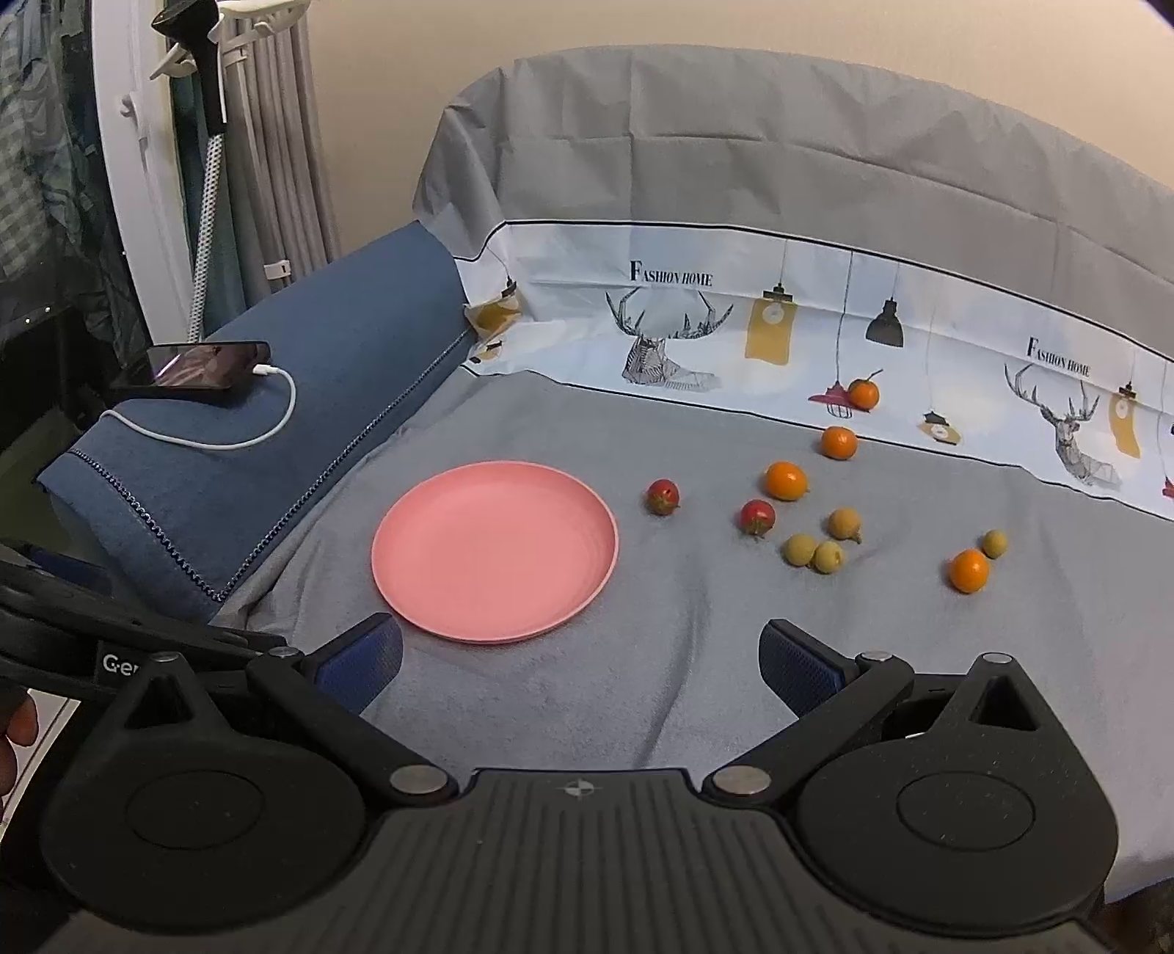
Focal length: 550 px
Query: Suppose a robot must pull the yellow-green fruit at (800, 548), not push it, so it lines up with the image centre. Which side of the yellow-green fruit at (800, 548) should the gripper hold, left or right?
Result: Left
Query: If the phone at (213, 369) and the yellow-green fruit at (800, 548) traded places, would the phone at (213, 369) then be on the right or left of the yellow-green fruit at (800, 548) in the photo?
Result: Right
